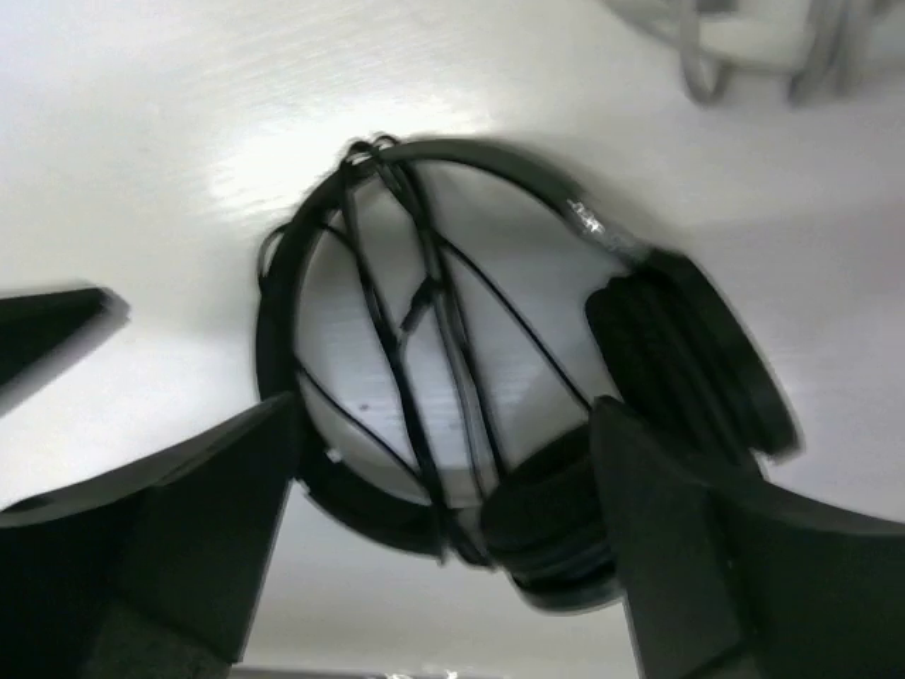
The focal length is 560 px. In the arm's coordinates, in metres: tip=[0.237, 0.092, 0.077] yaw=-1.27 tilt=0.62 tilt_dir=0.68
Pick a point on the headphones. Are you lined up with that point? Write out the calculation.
Headphones: pixel (686, 367)
Going straight down, the gripper lands at: (494, 337)
Offset right in the picture ≈ 0.060 m
Offset up in the picture ≈ 0.015 m (measured parallel to the ground, though from here the point appears below the landing spot)
Picture right, in the arm's axes = (cos(yaw), sin(yaw)) = (cos(-1.27), sin(-1.27)) = (0.296, -0.955)
Picture up, in the arm's axes = (-sin(yaw), cos(yaw)) = (0.955, 0.296)
Move = offset right * picture right + offset up * picture up = 0.060 * (0.296, -0.955) + 0.015 * (0.955, 0.296) = (0.032, -0.053) m
Goal = tip + move = (0.237, 0.092) + (0.032, -0.053) = (0.269, 0.039) m
Distance to move = sqrt(0.032^2 + (-0.053)^2) = 0.062 m
Lined up (within 0.02 m)? 0.062 >= 0.02, so no
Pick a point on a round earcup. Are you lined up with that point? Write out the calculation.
Round earcup: pixel (542, 519)
Going straight down, the gripper lands at: (494, 337)
Offset right in the picture ≈ 0.028 m
Offset up in the picture ≈ -0.035 m
Picture right, in the arm's axes = (cos(yaw), sin(yaw)) = (cos(-1.27), sin(-1.27)) = (0.296, -0.955)
Picture up, in the arm's axes = (-sin(yaw), cos(yaw)) = (0.955, 0.296)
Move = offset right * picture right + offset up * picture up = 0.028 * (0.296, -0.955) + (-0.035) * (0.955, 0.296) = (-0.025, -0.037) m
Goal = tip + move = (0.237, 0.092) + (-0.025, -0.037) = (0.212, 0.055) m
Distance to move = sqrt((-0.025)^2 + (-0.037)^2) = 0.045 m
Lined up (within 0.02 m)? 0.045 >= 0.02, so no
